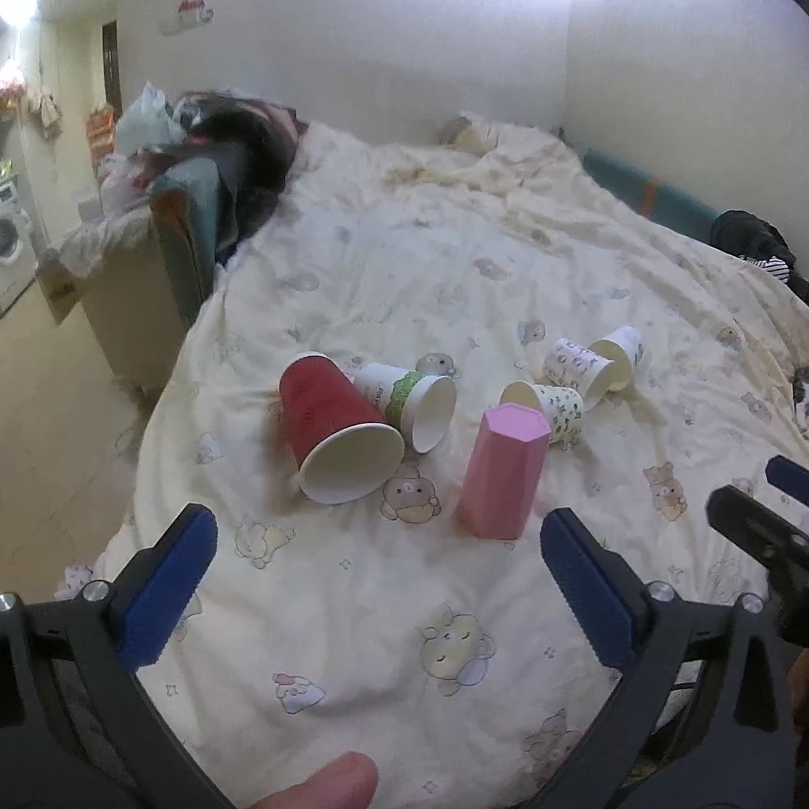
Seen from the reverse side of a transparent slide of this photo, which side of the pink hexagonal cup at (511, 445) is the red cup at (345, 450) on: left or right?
right
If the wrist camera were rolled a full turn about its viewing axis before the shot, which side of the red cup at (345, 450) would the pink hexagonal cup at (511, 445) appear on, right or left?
right
